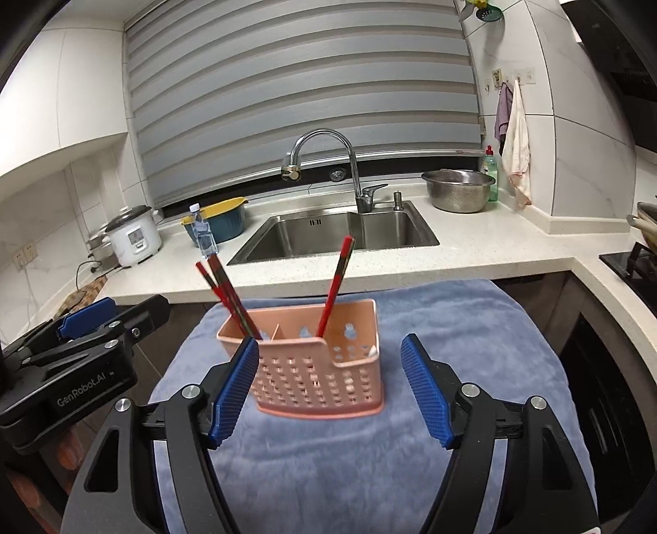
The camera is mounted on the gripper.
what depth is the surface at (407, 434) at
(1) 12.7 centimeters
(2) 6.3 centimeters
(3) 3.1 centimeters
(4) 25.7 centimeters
(4)
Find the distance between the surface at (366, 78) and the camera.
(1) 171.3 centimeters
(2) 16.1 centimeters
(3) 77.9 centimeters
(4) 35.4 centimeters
(3)
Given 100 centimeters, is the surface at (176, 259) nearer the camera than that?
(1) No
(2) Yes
(2)
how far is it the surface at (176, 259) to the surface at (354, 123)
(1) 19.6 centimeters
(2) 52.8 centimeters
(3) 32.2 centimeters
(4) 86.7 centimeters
(4)
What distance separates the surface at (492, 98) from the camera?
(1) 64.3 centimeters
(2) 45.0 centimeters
(1)
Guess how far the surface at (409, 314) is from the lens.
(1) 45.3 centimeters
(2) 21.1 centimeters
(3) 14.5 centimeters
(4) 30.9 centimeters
(1)
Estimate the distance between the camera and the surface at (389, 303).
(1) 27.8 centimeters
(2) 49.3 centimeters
(2)
